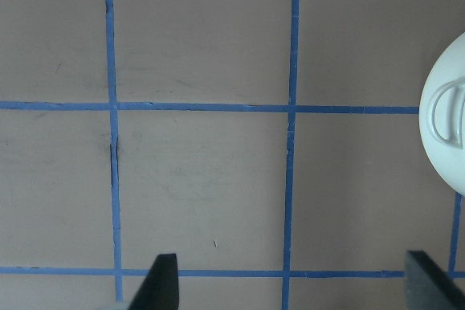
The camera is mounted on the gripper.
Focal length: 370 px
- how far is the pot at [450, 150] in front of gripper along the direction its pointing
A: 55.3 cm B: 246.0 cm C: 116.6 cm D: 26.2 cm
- D
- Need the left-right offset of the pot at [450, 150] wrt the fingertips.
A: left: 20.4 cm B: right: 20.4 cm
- B
